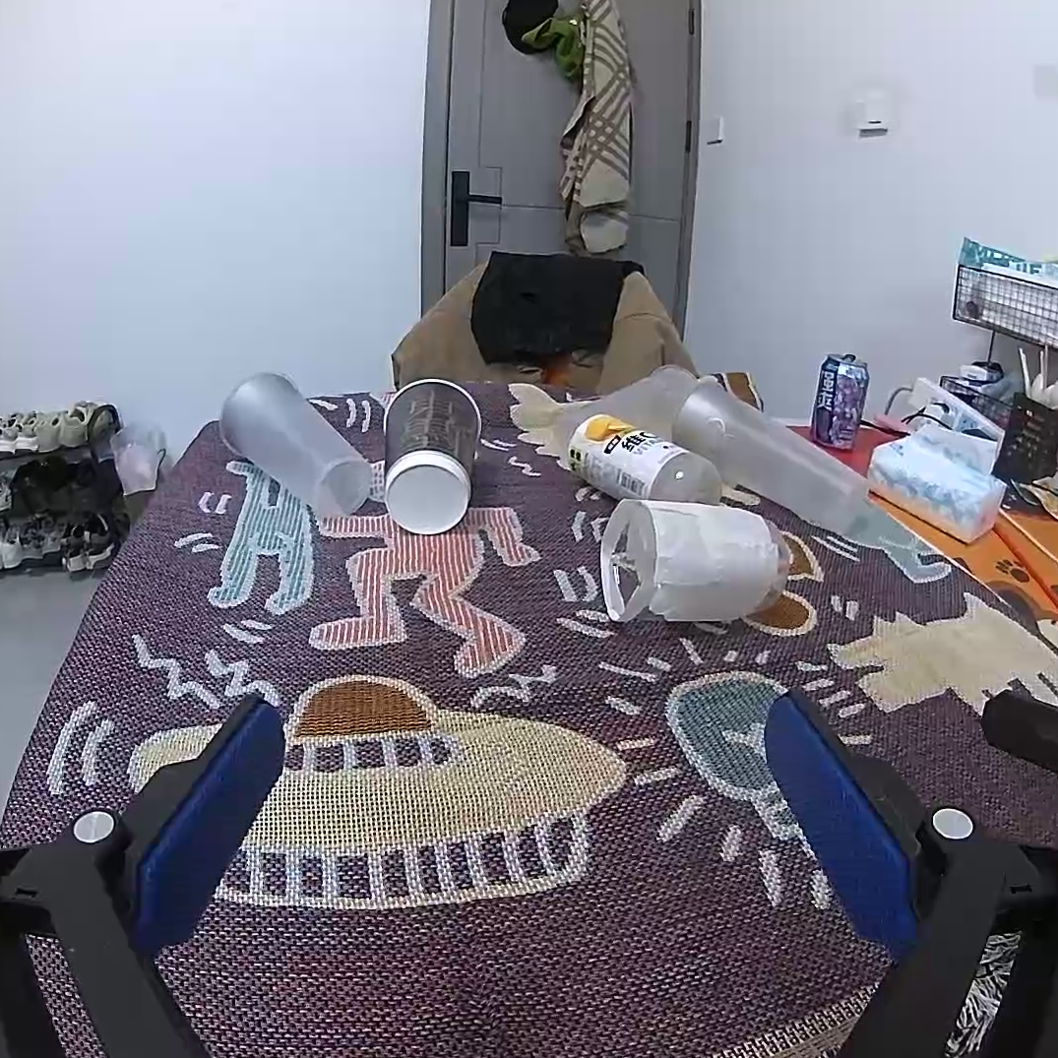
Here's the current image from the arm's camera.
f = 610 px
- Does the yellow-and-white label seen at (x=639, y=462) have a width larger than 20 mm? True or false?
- true
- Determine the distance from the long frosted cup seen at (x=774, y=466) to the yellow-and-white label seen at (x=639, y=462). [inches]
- 5.5 in
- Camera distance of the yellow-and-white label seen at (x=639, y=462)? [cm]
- 46.0 cm
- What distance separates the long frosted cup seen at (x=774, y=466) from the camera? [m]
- 0.505 m
